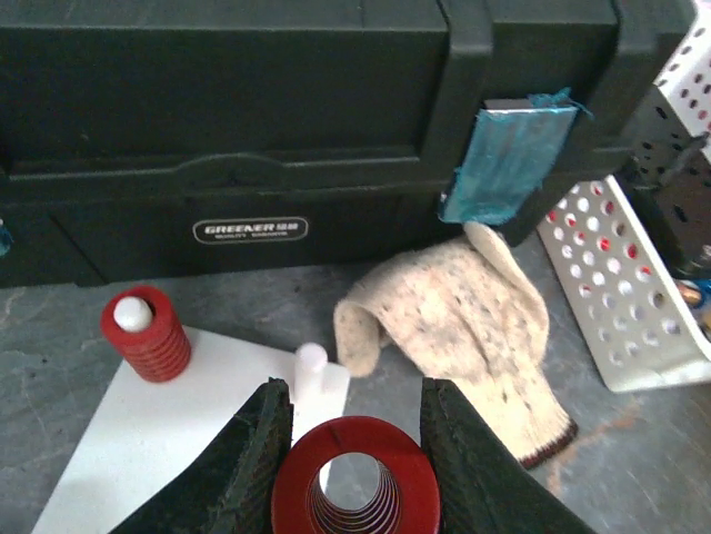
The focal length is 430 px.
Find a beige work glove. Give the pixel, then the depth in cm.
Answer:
[467,323], 23.2 cm

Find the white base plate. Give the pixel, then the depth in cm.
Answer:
(167, 445), 21.3 cm

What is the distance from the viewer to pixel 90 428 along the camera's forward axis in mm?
213

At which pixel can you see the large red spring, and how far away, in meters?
(356, 490), 0.222 meters

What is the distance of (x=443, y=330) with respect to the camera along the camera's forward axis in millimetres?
226

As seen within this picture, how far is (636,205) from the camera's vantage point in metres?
0.323

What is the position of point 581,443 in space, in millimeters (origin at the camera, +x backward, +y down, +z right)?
(-245, 98, 125)

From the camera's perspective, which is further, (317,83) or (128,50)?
(317,83)

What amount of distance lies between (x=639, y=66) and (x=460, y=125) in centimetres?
7.4

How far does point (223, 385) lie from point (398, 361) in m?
0.100

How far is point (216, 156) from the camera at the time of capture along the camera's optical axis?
180mm

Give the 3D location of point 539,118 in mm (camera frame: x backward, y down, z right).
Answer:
(-183, -65, 75)

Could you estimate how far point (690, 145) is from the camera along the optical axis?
331 millimetres

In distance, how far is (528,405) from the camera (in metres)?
0.238

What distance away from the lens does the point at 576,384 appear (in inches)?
10.36

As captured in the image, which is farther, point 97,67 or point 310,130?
point 310,130

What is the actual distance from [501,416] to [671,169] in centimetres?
23.4

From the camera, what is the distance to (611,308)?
0.250 metres

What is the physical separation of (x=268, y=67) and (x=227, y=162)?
45mm

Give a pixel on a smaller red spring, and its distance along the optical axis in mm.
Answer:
(147, 332), 190 mm

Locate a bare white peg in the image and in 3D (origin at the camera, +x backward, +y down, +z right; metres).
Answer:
[310, 367], at (-0.182, 0.040, -0.022)

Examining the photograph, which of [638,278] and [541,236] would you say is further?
[541,236]

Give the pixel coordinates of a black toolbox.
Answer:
[222,122]
